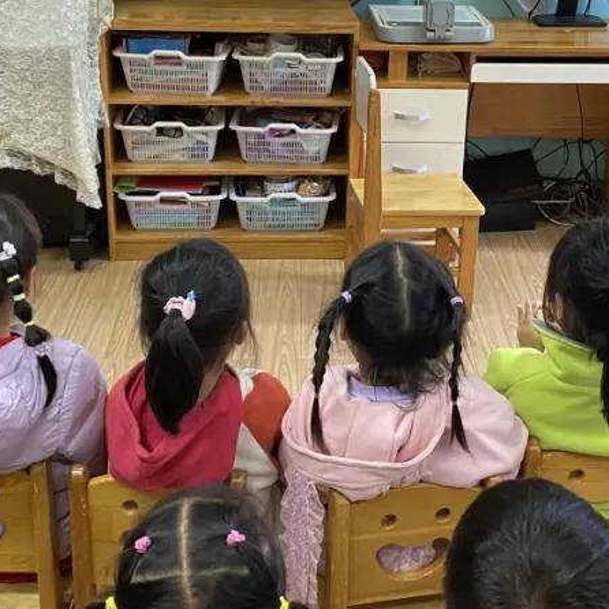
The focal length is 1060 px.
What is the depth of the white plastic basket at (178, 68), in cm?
337.9
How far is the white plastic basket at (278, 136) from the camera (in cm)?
347.5
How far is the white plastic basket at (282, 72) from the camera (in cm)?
340.0
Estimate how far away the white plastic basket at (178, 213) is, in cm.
354.9
